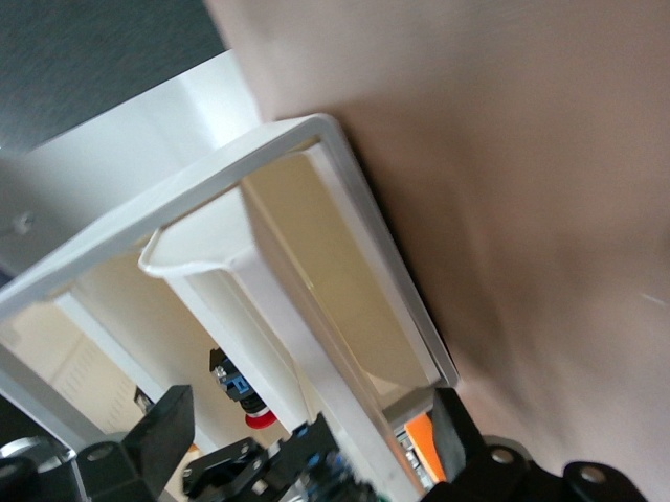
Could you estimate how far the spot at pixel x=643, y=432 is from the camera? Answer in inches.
5.9 inches
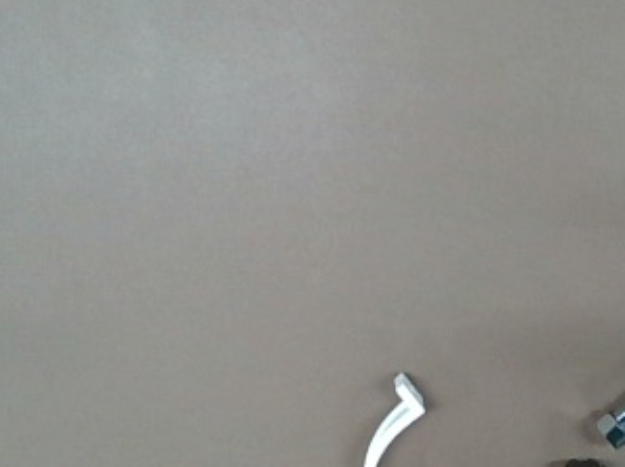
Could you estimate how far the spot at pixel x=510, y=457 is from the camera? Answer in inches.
22.3 inches
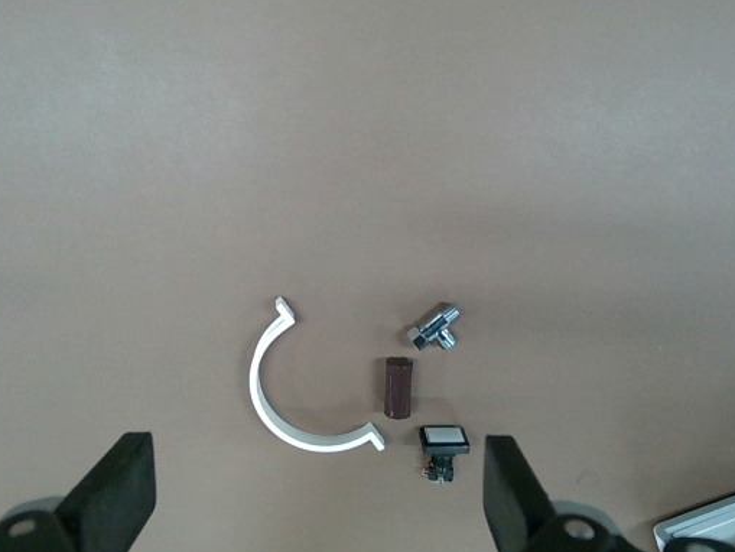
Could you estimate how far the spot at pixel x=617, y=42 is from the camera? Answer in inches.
22.5 inches
